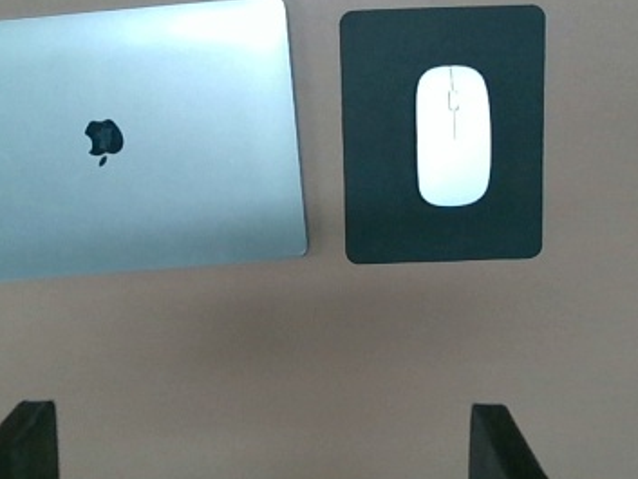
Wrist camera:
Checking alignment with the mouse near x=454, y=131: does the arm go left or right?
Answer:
right
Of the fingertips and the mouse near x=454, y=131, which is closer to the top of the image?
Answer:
The mouse near x=454, y=131 is closer to the top edge than the fingertips.
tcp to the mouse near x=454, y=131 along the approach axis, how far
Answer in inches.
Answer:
16.1 inches along the approach axis.
